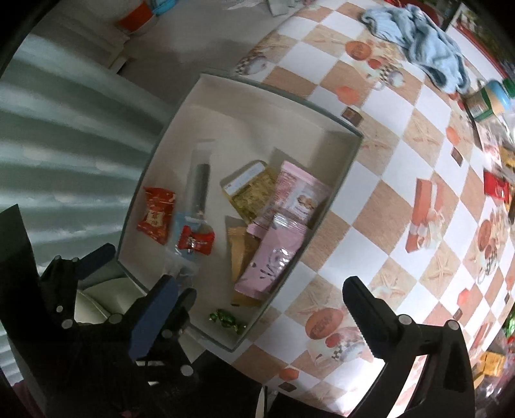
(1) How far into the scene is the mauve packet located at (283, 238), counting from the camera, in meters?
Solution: 0.200 meters
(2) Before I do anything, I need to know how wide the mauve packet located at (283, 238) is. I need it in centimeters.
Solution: 3.3 centimeters
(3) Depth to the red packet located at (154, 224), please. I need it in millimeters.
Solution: 235 millimeters
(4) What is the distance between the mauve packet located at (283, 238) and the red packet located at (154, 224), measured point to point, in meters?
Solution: 0.165 meters
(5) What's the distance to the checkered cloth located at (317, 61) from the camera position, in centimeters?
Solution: 20.9 centimeters
